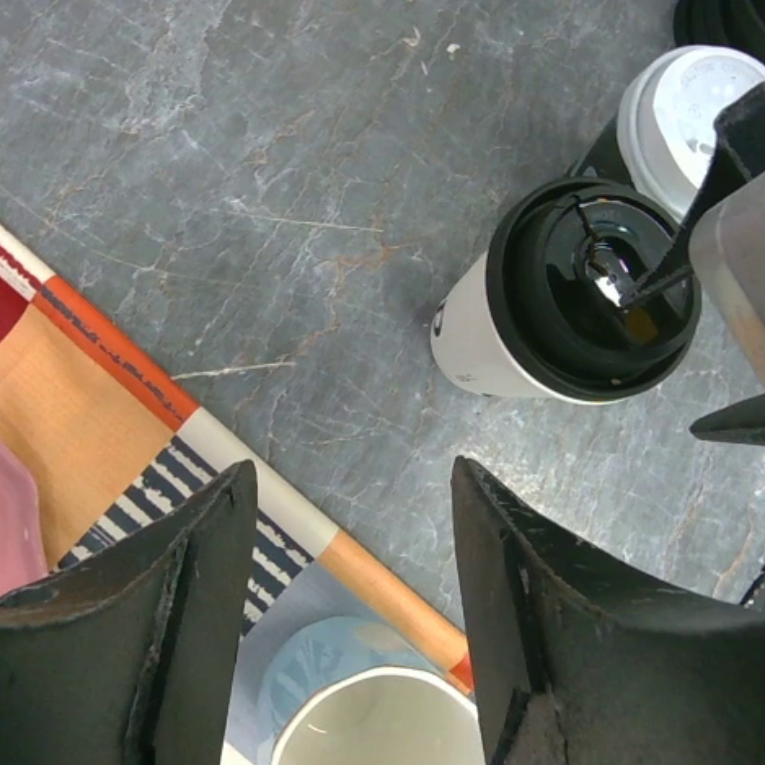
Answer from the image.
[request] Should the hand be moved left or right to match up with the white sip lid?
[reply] Right
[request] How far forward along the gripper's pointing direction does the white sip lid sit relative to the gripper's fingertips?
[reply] 19.5 cm
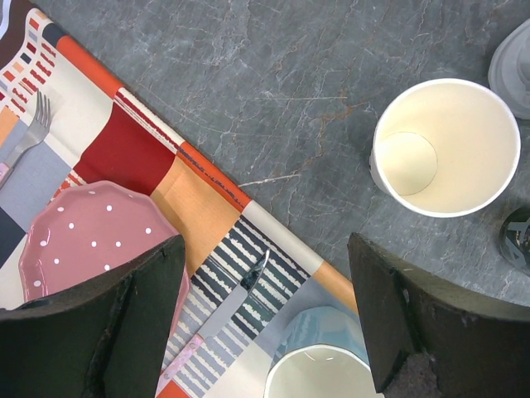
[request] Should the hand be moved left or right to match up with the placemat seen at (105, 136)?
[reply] Left
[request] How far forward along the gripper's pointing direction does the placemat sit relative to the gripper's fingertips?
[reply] 20.2 cm
